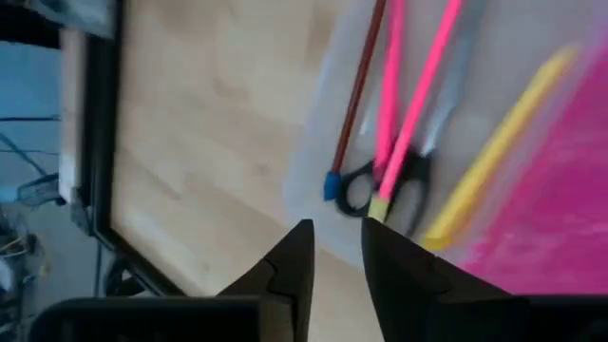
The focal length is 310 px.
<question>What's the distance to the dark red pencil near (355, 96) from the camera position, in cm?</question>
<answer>The dark red pencil near (355, 96) sits about 22.5 cm away.</answer>
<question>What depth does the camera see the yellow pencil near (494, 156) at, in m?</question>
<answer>It's roughly 0.187 m from the lens.</answer>
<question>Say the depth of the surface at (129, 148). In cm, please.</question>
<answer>That's 41.6 cm.</answer>
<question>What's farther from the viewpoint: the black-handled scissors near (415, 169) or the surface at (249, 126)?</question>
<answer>I think the surface at (249, 126).</answer>
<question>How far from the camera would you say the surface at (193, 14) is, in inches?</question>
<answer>About 12.5 in.</answer>
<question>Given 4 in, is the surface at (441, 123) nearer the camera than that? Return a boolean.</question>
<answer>False</answer>
